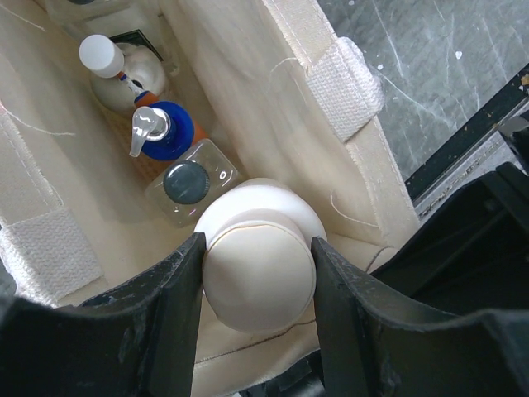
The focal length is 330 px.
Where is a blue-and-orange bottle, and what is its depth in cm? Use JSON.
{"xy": [164, 138], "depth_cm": 28.3}
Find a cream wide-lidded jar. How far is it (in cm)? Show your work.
Position in the image: (260, 285)
Endpoints: (203, 265), (310, 248)
Apparent size = sqrt((310 - 203)^2 + (265 - 248)^2) = 108 px
Real size ≈ 4.1 cm
Distance = focal length * real size / apparent size = 330 * 4.1 / 108 = 12.5 cm
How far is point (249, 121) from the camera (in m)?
0.34
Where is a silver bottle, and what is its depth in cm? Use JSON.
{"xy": [112, 62], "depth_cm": 26.8}
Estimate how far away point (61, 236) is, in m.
0.17
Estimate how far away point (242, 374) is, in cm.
16.2
